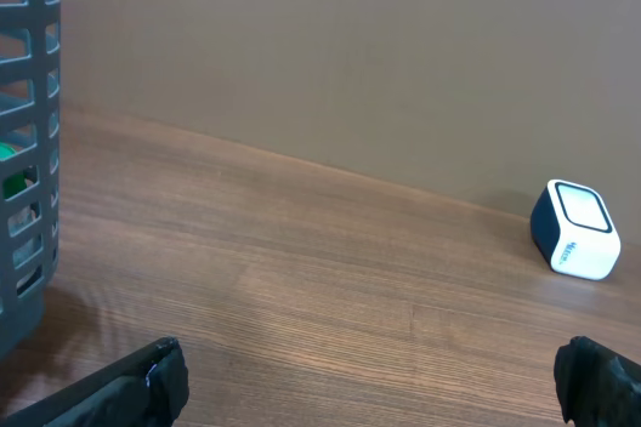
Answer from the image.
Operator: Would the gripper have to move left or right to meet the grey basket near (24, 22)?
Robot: Left.
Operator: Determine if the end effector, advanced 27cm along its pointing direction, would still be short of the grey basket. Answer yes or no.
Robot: No.
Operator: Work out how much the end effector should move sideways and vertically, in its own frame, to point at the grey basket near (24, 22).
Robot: Left: 16.1cm, up: 7.4cm.
